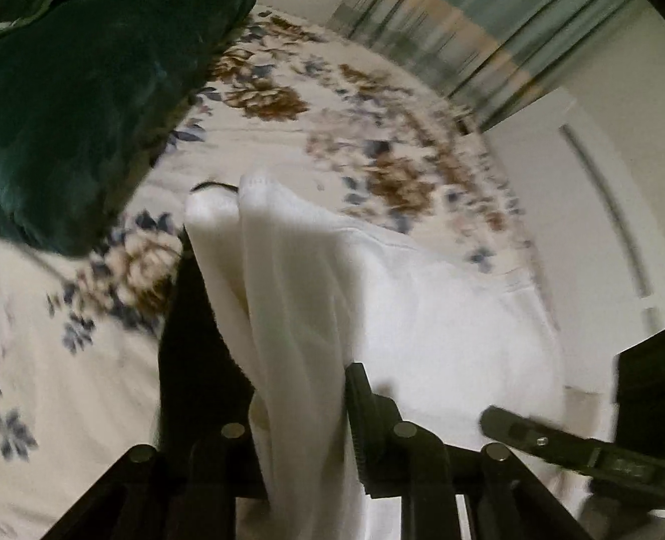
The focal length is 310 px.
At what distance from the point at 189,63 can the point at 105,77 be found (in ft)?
0.459

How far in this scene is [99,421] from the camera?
0.607 ft

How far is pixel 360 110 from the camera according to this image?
553 mm

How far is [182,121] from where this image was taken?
1.133ft

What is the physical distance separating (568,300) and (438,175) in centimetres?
55.1

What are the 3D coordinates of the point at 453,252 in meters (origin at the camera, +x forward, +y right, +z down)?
(0.522, 0.217, -0.033)

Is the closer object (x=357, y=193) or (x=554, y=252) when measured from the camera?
(x=357, y=193)

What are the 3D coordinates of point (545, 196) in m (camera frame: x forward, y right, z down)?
(0.824, 0.709, -0.255)

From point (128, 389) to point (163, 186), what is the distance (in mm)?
220

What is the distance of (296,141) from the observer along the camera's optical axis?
16.96 inches

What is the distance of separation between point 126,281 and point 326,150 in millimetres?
344

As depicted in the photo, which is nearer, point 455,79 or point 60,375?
point 60,375

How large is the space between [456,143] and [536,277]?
43.1cm

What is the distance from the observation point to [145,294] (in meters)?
0.252

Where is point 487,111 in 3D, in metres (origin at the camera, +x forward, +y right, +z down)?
(1.034, 0.643, -0.658)

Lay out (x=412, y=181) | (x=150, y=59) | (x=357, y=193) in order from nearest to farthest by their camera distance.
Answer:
1. (x=150, y=59)
2. (x=357, y=193)
3. (x=412, y=181)

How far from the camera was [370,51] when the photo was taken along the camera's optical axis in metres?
0.760

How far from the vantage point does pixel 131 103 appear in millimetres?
215

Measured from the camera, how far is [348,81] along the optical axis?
0.586 metres

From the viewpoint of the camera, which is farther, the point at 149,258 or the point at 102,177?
the point at 149,258

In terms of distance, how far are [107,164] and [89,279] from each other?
4.34 inches

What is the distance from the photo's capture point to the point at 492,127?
3.486 ft

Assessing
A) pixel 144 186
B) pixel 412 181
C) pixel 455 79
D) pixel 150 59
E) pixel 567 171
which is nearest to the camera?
pixel 150 59
